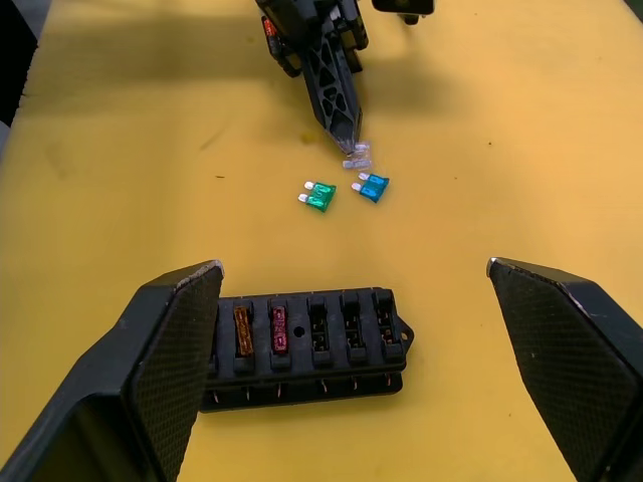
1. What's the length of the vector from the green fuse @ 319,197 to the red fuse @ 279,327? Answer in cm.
9.3
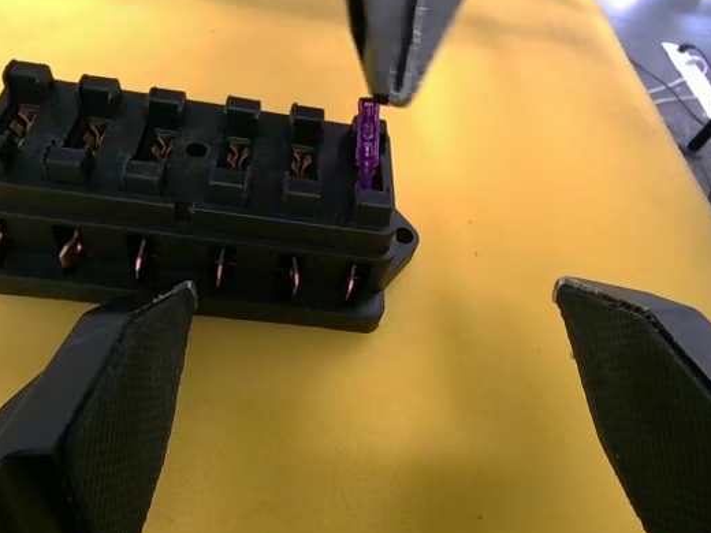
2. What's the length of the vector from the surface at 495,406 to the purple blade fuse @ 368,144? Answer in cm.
6.2
